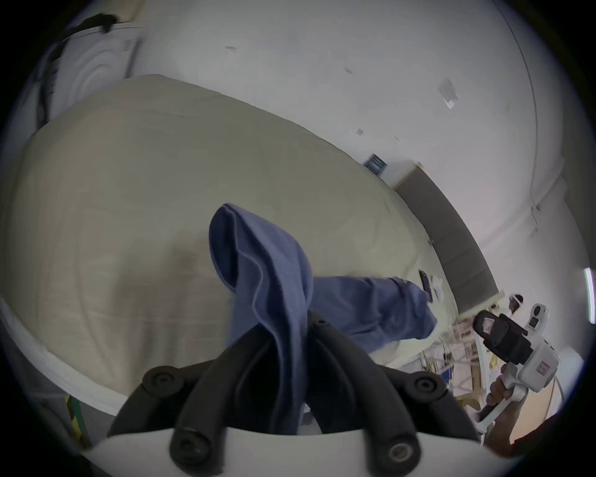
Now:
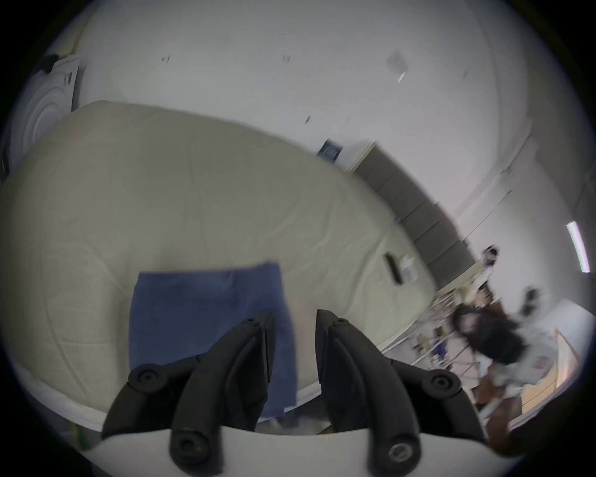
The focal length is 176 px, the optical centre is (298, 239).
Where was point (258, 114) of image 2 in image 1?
[312, 118]
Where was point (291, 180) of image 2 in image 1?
[345, 188]
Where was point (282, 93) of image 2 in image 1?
[338, 102]
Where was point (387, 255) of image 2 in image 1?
[420, 273]
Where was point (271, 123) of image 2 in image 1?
[324, 130]
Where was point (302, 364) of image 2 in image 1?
hidden
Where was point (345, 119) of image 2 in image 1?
[392, 136]
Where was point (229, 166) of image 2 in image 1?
[293, 164]
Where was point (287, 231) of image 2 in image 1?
[346, 234]
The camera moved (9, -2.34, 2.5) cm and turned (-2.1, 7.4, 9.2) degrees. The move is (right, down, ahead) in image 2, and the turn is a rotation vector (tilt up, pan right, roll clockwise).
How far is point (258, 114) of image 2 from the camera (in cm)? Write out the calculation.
Match in image 1: (312, 118)
Lens distortion: too large to triangulate
Depth by eye ≈ 88.0 cm
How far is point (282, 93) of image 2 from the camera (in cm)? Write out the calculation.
Match in image 1: (338, 102)
Lens distortion: too large to triangulate
Depth by eye ≈ 82.1 cm
